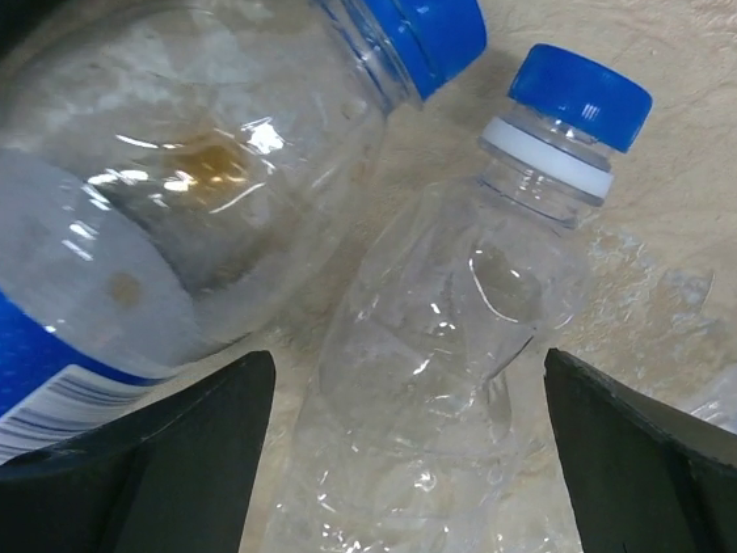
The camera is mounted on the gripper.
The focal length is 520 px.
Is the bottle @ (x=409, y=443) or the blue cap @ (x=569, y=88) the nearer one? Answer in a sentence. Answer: The blue cap sits closer.
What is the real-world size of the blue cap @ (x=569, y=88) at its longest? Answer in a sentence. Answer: I'd guess 2.9 cm.
